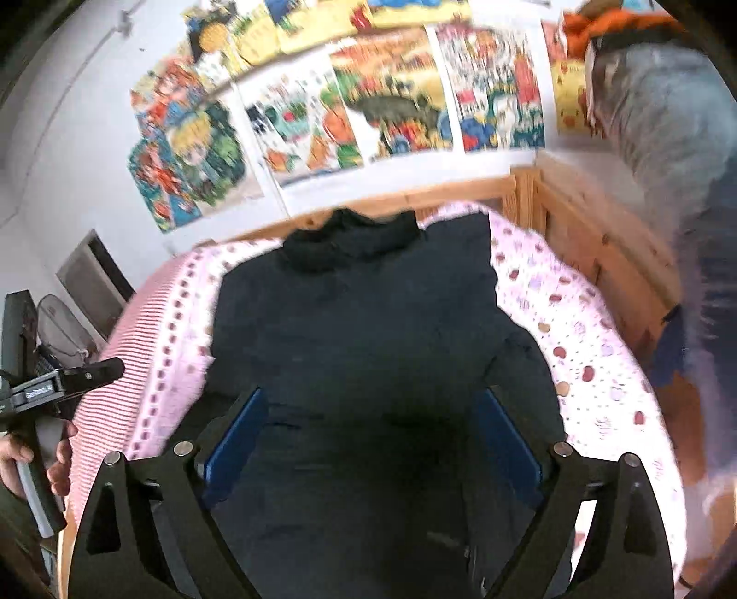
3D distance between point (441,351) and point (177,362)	46.1 cm
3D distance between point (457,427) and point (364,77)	76.5 cm
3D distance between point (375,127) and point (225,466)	77.6 cm
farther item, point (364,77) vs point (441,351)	point (364,77)
